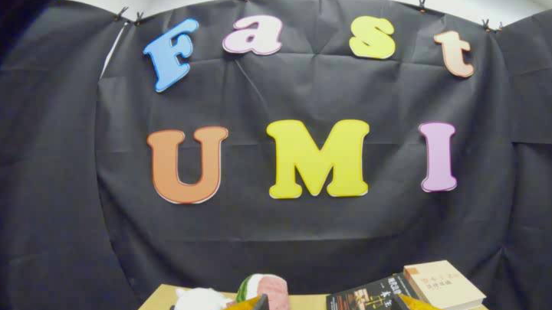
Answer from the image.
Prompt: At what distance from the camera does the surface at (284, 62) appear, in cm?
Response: 85.7 centimeters

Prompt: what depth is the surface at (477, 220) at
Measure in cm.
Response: 74.1 centimeters

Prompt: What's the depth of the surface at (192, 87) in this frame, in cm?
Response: 90.1 centimeters

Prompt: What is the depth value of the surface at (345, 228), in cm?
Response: 80.3 centimeters

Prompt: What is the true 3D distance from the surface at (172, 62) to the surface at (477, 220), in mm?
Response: 1507 millimeters

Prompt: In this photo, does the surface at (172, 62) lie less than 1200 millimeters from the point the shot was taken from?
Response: yes

